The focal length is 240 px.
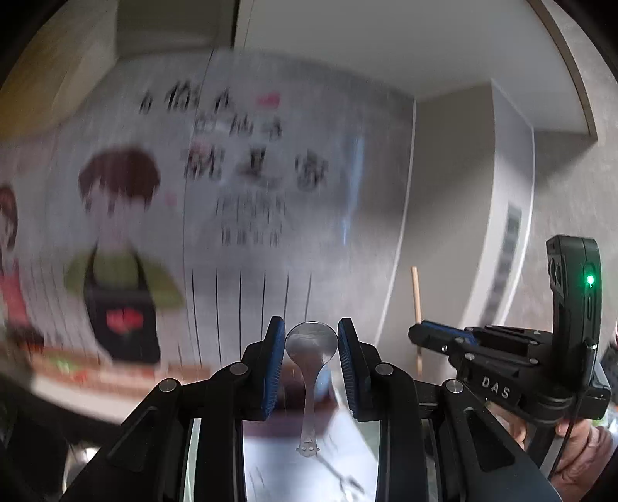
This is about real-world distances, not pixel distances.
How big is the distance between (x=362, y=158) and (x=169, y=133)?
0.326 metres

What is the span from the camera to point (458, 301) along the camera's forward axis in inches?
12.65

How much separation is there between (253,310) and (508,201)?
1.571 feet

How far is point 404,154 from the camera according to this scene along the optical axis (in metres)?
0.414

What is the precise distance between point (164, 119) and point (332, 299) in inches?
17.16

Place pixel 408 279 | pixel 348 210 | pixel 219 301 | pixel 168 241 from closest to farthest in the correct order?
pixel 168 241 → pixel 219 301 → pixel 348 210 → pixel 408 279

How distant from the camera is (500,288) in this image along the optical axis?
336 millimetres

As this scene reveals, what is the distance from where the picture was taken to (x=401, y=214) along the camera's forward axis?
450 millimetres

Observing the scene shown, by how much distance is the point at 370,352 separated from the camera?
92mm

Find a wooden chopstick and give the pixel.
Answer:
(416, 305)

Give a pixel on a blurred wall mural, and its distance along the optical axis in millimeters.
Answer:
(120,247), 296 millimeters

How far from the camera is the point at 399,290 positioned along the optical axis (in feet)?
1.529

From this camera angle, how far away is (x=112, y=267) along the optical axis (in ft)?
0.977

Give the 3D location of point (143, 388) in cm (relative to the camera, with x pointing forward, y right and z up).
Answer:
(35.9, -35.6, -27.2)

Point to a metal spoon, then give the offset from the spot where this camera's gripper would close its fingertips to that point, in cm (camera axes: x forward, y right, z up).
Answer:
(311, 344), offset (-1.2, 0.1, -0.9)

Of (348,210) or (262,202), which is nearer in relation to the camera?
(262,202)

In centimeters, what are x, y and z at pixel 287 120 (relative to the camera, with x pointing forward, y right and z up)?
(33.0, -3.6, 22.4)

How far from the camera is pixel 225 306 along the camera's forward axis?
1.270 feet

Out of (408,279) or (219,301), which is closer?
(219,301)

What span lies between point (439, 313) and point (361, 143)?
327 mm
